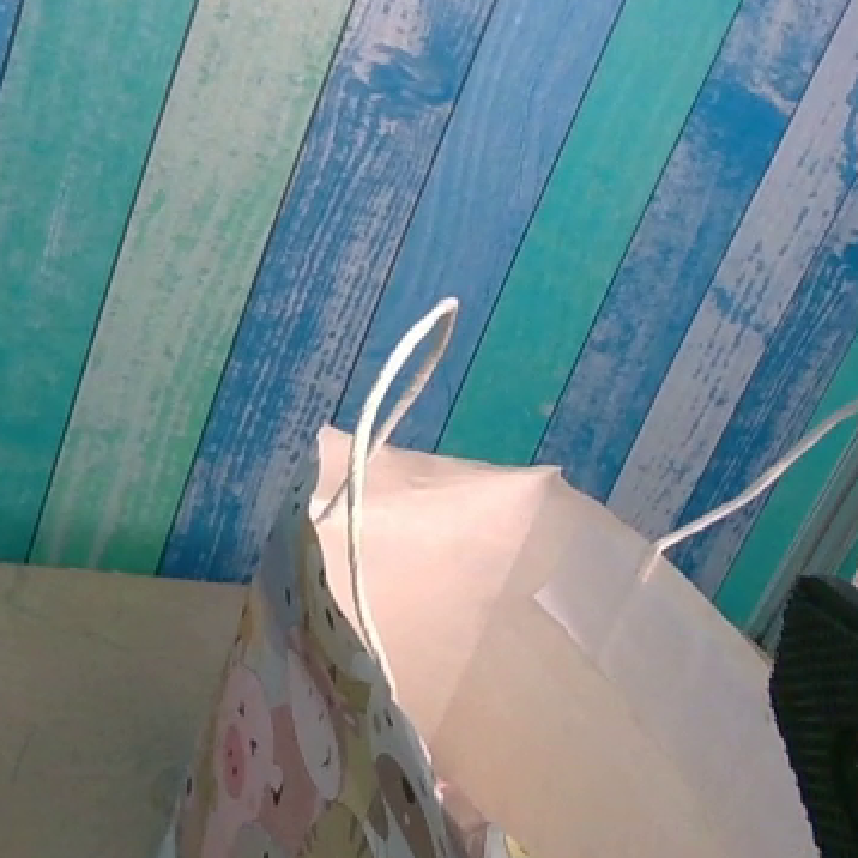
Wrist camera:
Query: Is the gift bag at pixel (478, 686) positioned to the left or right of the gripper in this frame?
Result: right
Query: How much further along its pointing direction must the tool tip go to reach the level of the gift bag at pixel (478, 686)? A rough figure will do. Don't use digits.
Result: two hundred twenty-one millimetres
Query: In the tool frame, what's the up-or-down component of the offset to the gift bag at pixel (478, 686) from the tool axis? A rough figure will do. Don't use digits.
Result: two hundred sixty-four millimetres down
